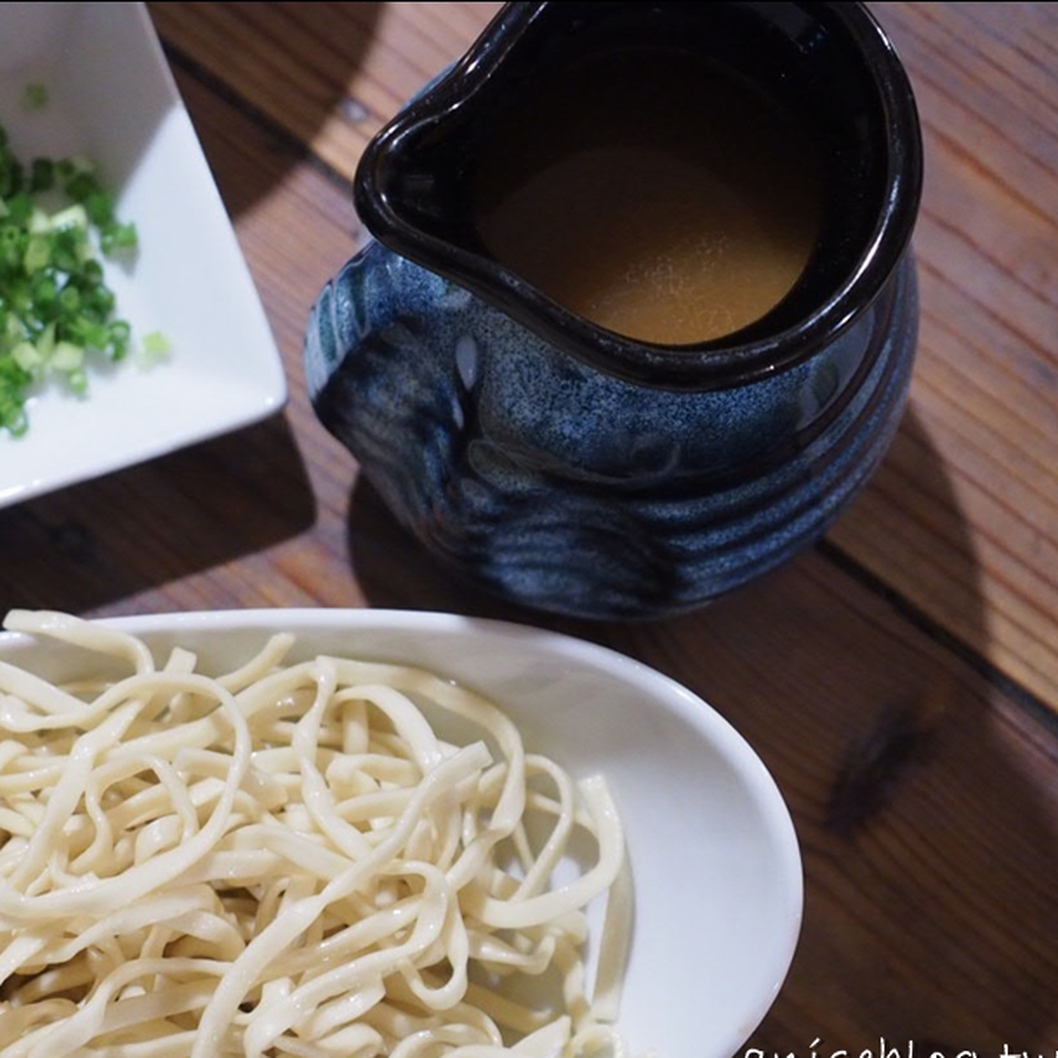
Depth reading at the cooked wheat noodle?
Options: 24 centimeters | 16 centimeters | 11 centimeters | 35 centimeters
35 centimeters
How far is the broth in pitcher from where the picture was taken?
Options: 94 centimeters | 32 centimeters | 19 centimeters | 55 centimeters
32 centimeters
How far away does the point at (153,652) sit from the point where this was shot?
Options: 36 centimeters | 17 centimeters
36 centimeters
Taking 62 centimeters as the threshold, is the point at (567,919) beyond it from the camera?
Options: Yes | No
No
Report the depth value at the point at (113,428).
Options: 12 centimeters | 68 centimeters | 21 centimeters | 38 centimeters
38 centimeters
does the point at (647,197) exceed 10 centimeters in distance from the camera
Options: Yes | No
Yes
